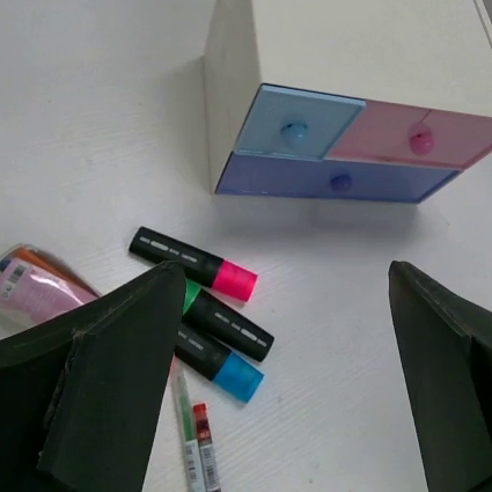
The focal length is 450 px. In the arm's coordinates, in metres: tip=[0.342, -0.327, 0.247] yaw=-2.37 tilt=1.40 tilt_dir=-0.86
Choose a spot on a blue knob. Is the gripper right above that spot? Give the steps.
Blue knob: pixel (293, 132)
Spot straight below the gripper: (184, 380)
Error right in the image ≈ 0.040 m
Error up in the image ≈ 0.150 m
Image right, in the arm's axes = (cos(yaw), sin(yaw)) = (cos(-2.37), sin(-2.37)) = (-0.717, -0.697)
Image up, in the arm's axes = (-sin(yaw), cos(yaw)) = (0.697, -0.717)
Move = error right × image right + error up × image up = 0.040 × (-0.717, -0.697) + 0.150 × (0.697, -0.717) = (0.076, -0.135) m
Goal = tip + move = (0.342, -0.327) + (0.076, -0.135) = (0.418, -0.462) m
Distance to move = √(0.076² + (-0.135)²) = 0.155 m
Lined up (within 0.02 m)? 0.155 ≥ 0.02, so no
